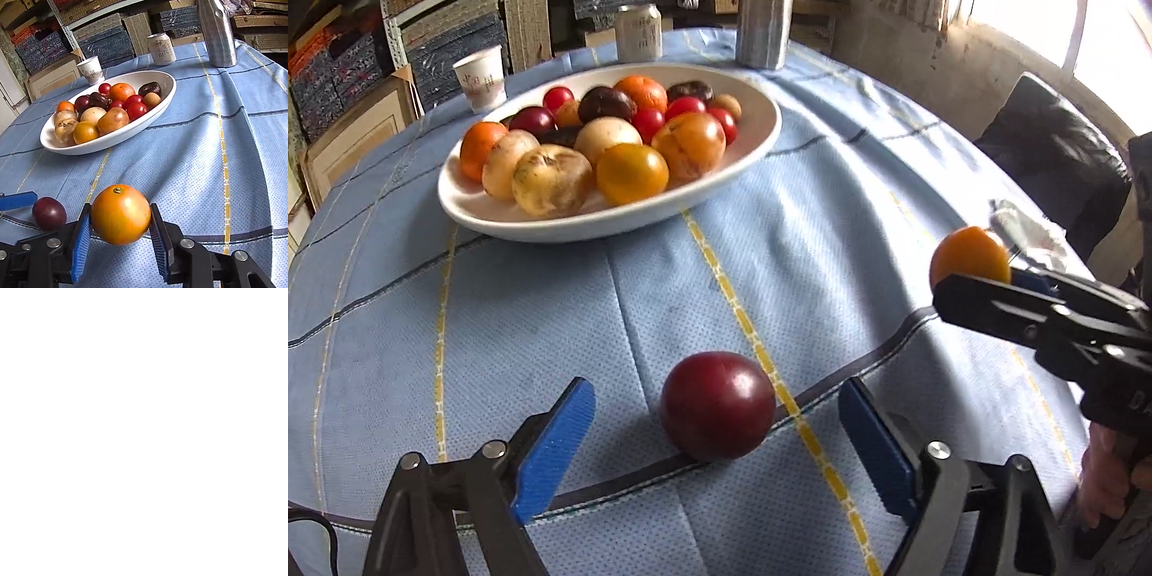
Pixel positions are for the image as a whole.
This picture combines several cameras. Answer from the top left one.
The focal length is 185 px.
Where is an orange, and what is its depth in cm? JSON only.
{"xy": [120, 214], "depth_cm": 9.9}
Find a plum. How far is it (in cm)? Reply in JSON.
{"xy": [48, 212], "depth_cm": 17.3}
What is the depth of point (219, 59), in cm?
32.3
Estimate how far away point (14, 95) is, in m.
1.408
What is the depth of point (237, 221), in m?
0.122
